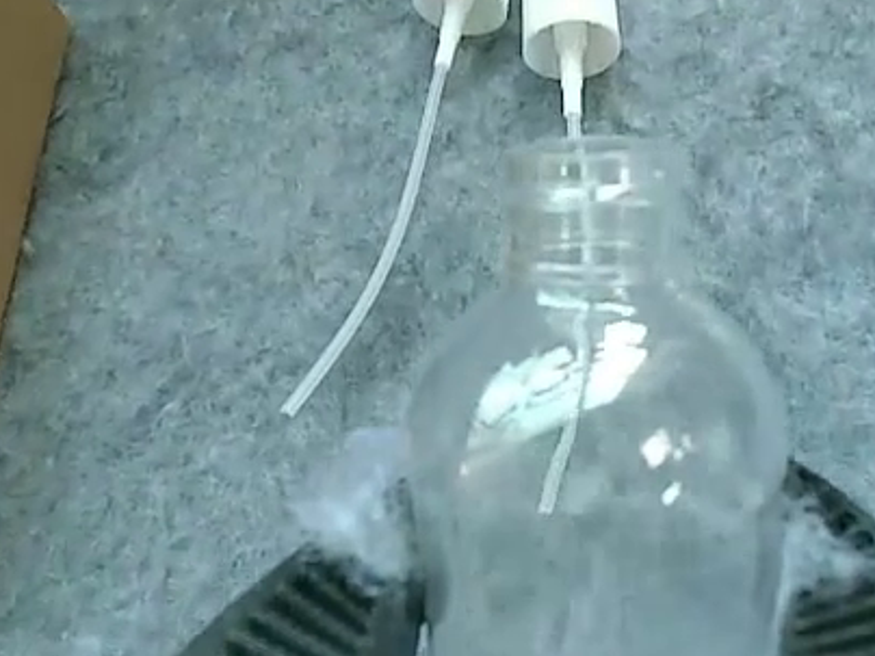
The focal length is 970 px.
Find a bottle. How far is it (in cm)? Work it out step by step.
Location: (598, 438)
Endpoints: (412, 507), (774, 507)
Span in pixels = 774 - 412 = 362 px
Real span: about 3.8 cm
Depth = focal length * real span / span in pixels = 970 * 3.8 / 362 = 10.2 cm
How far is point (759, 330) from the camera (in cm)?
21.8
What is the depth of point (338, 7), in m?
0.249
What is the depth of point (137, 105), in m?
0.249
